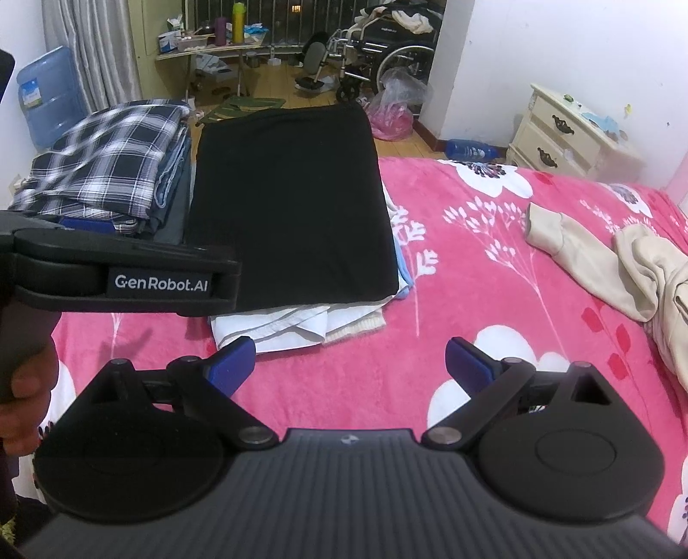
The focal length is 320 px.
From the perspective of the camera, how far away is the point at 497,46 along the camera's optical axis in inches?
44.58

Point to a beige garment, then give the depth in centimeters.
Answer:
[623, 266], 46.8 centimeters

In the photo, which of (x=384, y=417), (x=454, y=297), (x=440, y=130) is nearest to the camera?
(x=384, y=417)

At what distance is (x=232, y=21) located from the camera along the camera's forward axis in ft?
3.913

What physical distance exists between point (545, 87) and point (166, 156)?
1770mm

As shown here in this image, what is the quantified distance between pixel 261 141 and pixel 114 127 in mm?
197

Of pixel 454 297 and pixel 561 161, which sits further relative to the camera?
pixel 561 161

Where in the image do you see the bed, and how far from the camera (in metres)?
[494,258], 0.448 metres

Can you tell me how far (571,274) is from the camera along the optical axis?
1.482 feet

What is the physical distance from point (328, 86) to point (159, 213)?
6.756 ft

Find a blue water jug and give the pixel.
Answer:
[47, 96]

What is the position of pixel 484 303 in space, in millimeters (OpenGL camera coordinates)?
(175, -43, -399)

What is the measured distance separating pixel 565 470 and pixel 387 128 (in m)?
1.746

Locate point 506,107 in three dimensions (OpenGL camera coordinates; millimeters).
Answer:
(823, 869, -1410)

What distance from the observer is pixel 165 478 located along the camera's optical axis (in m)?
0.040

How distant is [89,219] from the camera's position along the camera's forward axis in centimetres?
24.0

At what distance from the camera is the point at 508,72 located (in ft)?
4.071

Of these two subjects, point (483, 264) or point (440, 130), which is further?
point (440, 130)

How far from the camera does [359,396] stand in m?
0.310

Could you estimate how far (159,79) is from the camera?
1.273 metres
